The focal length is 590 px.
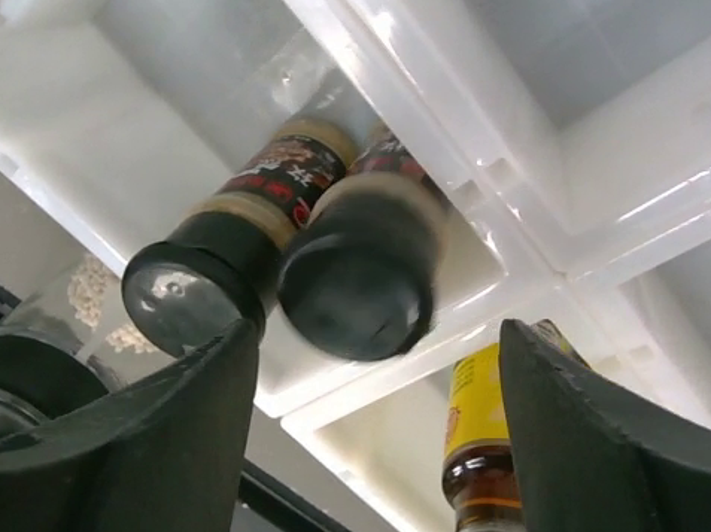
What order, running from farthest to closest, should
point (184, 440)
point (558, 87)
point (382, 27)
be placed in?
point (558, 87), point (382, 27), point (184, 440)

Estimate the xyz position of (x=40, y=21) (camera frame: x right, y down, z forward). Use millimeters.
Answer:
(-109, -85, 206)

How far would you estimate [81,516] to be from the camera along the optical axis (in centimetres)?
6.4

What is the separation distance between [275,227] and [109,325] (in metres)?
0.134

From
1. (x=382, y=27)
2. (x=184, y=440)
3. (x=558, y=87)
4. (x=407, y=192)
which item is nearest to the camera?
(x=184, y=440)

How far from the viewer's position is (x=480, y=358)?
0.639 feet

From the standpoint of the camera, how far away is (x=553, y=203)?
150 mm

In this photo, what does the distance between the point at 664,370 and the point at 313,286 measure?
108 millimetres

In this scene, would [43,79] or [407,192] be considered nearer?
[407,192]

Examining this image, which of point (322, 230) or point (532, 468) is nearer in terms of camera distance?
point (532, 468)

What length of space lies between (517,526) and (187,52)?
0.204 m

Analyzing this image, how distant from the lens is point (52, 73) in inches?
8.17

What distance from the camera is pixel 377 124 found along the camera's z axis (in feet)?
0.737

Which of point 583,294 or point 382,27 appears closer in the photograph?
point 382,27

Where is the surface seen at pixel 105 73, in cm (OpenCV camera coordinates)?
(-9.6, -7.4, 22.7)

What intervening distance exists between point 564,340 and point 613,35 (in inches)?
4.15

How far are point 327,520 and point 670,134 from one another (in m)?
0.347

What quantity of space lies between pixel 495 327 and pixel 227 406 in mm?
87

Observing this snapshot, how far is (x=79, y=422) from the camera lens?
8.6 centimetres

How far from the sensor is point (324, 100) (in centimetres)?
22.9

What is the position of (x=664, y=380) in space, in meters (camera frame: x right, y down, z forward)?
(0.093, 0.035, 0.170)

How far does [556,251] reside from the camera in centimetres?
15.5

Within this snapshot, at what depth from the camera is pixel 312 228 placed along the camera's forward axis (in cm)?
14.7
